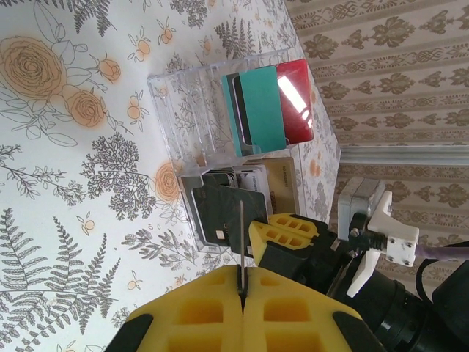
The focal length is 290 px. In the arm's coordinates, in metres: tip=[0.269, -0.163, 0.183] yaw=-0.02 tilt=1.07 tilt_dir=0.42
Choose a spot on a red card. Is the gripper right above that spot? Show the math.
Red card: at (297, 99)
Going straight down, the gripper lands at: (17, 223)
Offset right in the image: about 0.209 m
Offset up in the image: about 0.099 m
Image right, in the arm's axes = (cos(yaw), sin(yaw)) = (cos(-0.02), sin(-0.02)) = (1.000, -0.020)
Image up, in the arm's axes = (-sin(yaw), cos(yaw)) = (0.020, 1.000)
Move = offset right * image right + offset up * image up = 0.209 * (1.000, -0.020) + 0.099 * (0.020, 1.000) = (0.211, 0.095) m
Goal = tip + move = (0.269, -0.163) + (0.211, 0.095) = (0.480, -0.068) m
Distance to move = sqrt(0.211^2 + 0.095^2) = 0.231 m
Lined up (within 0.02 m)? 0.231 >= 0.02, so no
